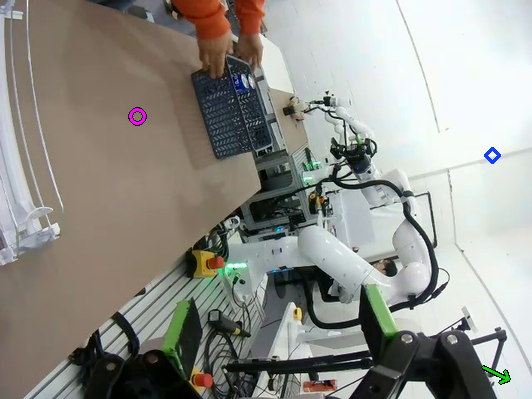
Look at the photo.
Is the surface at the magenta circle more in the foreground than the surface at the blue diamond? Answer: Yes.
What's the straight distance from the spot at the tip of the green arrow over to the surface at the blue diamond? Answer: 3.24 meters.
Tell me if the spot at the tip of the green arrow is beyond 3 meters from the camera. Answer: No.
